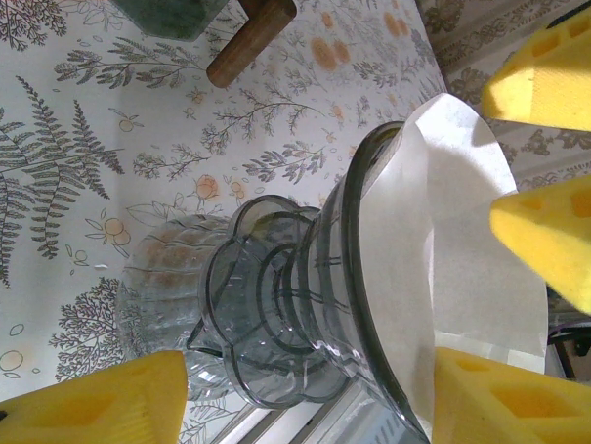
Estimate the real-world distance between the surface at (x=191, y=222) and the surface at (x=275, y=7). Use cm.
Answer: ~14.0 cm
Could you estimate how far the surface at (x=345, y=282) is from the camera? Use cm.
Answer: ~8.8 cm
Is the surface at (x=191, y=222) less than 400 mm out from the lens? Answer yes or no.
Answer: Yes
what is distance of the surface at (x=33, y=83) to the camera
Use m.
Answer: ~0.209 m
